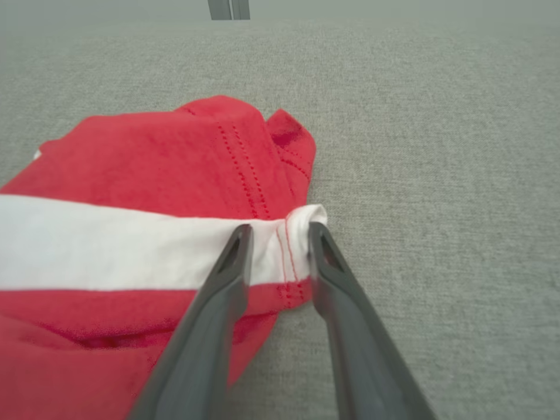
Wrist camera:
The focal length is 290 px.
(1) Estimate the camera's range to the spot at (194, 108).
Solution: 124 millimetres
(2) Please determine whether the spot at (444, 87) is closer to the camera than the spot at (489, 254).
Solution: nope
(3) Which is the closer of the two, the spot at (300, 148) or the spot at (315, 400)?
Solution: the spot at (315, 400)
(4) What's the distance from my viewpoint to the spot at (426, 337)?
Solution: 100 millimetres
